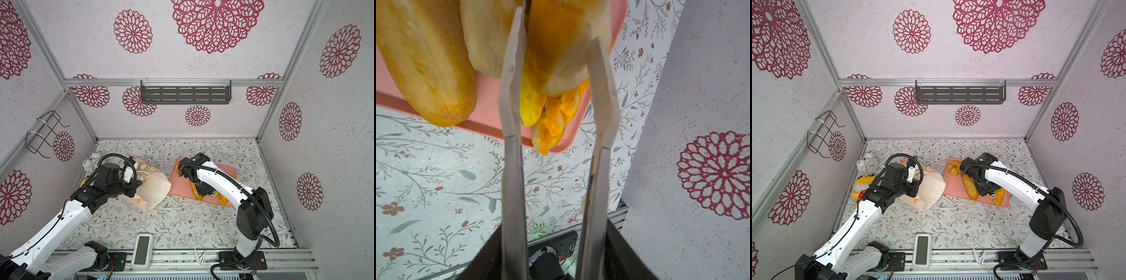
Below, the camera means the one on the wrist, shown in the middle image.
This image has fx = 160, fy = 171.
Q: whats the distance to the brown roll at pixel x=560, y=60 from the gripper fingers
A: 116 mm
